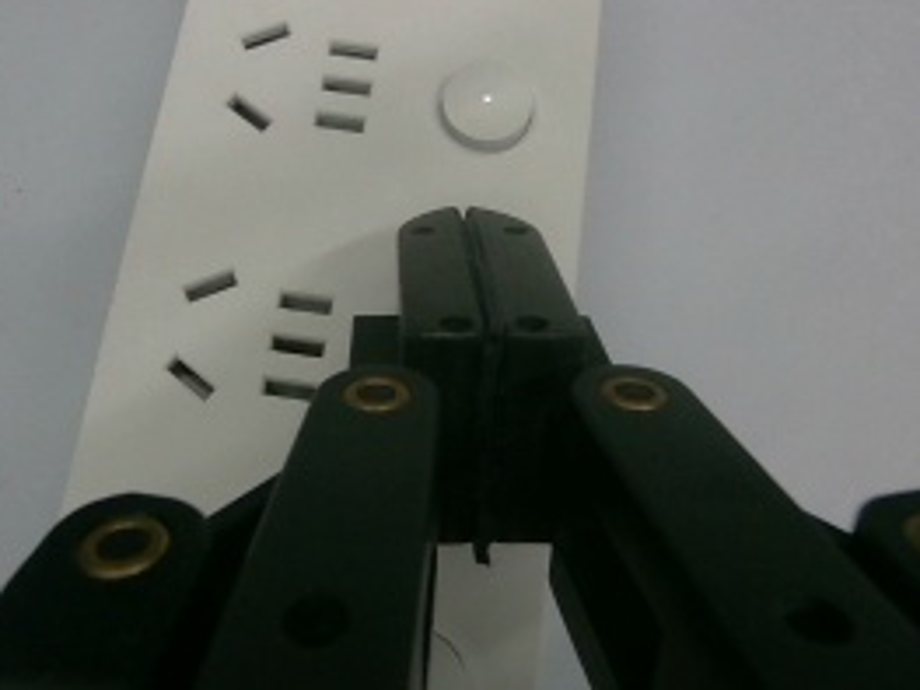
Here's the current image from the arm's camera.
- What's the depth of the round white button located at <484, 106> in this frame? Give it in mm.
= 119
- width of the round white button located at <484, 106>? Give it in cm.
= 1.5
